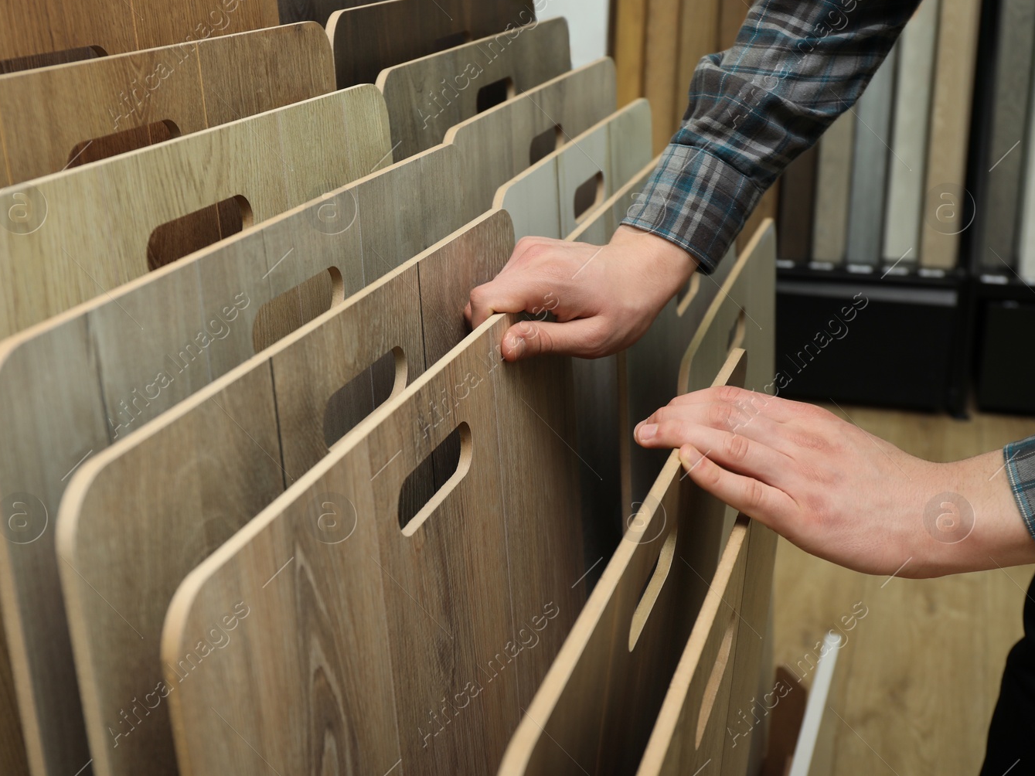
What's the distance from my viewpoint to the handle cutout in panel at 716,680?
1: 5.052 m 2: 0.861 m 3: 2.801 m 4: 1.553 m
2

